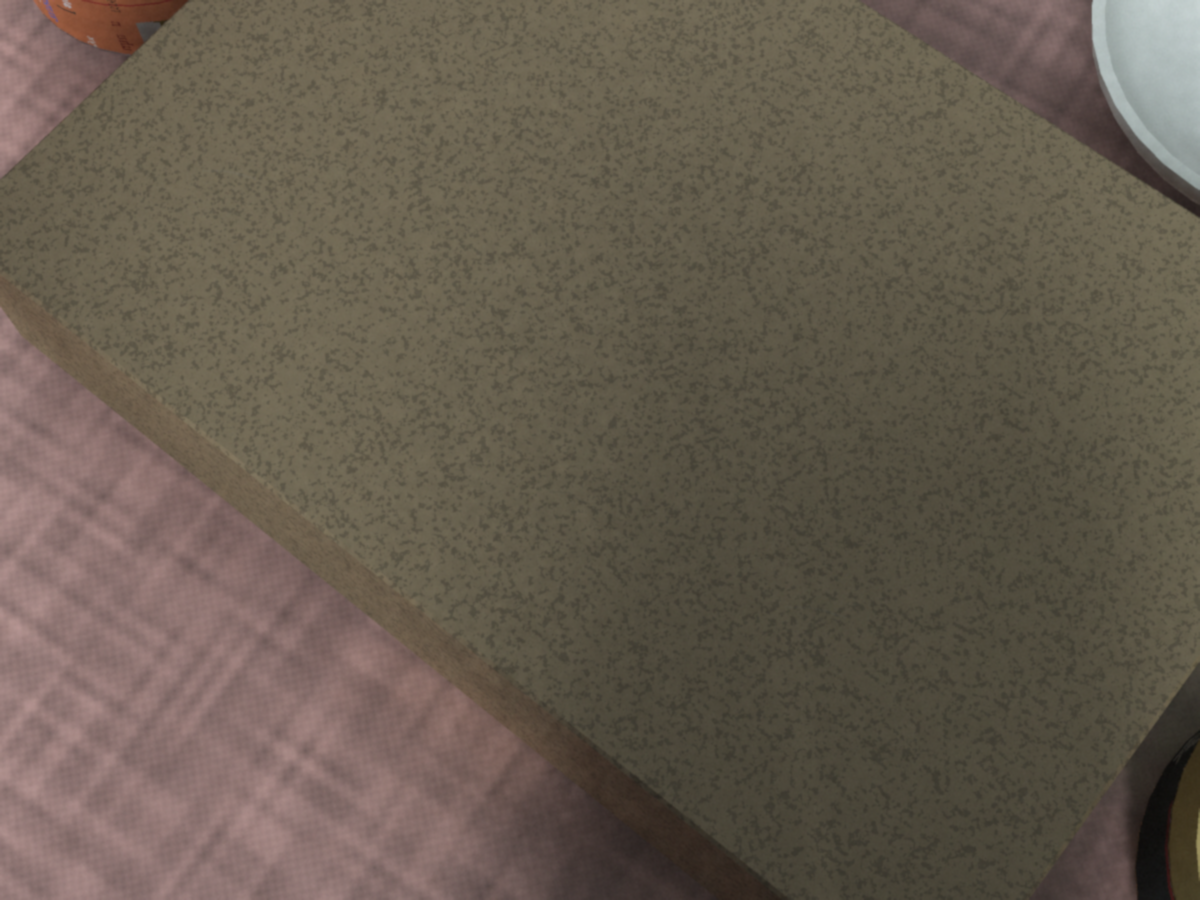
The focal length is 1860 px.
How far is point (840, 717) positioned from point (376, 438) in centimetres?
10.5

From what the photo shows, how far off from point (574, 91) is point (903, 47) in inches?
2.80

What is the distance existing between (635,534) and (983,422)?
0.072m

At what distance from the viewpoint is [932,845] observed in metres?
0.335

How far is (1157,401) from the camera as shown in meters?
0.367

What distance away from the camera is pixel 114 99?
1.307ft

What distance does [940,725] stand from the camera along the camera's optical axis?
13.52 inches

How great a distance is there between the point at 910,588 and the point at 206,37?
0.629 feet

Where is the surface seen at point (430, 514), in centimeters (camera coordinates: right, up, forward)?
(-3.3, -1.3, 36.1)

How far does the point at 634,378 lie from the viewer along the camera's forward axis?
0.371 m

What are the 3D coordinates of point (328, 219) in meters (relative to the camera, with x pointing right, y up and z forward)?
(-0.056, 0.048, 0.386)

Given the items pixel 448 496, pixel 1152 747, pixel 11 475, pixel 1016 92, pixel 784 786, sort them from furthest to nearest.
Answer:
pixel 1016 92, pixel 11 475, pixel 1152 747, pixel 448 496, pixel 784 786

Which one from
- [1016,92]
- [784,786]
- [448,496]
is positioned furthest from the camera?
[1016,92]

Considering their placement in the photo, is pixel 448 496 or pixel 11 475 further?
pixel 11 475

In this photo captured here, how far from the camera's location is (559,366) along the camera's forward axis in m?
0.372

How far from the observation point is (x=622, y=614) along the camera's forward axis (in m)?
0.353

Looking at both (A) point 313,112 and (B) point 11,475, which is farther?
(B) point 11,475

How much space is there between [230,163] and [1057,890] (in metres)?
0.229

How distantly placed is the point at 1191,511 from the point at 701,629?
0.319ft

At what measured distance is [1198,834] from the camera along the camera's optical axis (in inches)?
13.86

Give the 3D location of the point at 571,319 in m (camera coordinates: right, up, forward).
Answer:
(-0.006, 0.026, 0.376)

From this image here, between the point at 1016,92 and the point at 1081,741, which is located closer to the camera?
the point at 1081,741

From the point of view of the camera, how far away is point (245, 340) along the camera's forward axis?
0.376 metres
